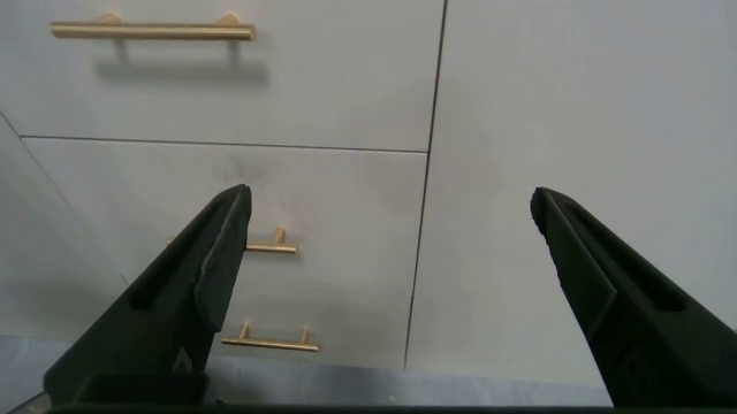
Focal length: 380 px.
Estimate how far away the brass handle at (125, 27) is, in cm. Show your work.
True span ≈ 13.6 cm
Edges: (51, 27), (253, 27)
Apparent span = 253 - 51 = 202 px
Depth = focal length · true span / apparent span = 380 · 13.6 / 202 = 25.6 cm
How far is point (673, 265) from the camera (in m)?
0.38
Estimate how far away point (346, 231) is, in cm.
38.9
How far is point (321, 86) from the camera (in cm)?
27.9
